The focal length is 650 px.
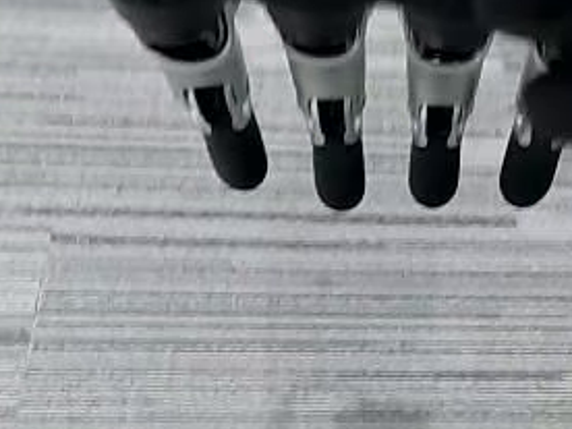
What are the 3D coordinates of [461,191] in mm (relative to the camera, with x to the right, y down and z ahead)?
(178, -24, 658)

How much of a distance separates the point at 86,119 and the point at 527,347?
500mm

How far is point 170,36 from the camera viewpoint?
0.121 meters

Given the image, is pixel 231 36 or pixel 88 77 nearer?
pixel 231 36

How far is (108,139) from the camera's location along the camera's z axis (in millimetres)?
714

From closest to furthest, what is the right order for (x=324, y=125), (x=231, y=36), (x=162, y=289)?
(x=231, y=36)
(x=324, y=125)
(x=162, y=289)

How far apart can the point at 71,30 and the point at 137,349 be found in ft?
1.266

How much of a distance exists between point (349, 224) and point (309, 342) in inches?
5.12

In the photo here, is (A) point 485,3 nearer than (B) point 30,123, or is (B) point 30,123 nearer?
(A) point 485,3

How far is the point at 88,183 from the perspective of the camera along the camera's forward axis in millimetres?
687

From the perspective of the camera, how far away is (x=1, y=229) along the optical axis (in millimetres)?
667

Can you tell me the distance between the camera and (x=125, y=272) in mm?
634

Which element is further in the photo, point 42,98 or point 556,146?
point 42,98

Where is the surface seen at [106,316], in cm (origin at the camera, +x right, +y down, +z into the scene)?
(-16.1, 9.4, 61.2)

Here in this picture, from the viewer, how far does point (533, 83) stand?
0.230ft

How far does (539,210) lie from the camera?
2.102ft

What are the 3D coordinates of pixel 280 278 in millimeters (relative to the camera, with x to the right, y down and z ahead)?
(-5, 61, 619)

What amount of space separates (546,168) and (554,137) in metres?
0.125

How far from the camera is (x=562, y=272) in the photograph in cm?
60.3

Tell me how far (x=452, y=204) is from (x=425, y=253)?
0.065m

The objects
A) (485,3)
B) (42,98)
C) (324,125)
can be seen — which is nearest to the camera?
(485,3)

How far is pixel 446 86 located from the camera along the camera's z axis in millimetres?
168

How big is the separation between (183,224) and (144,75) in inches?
7.48
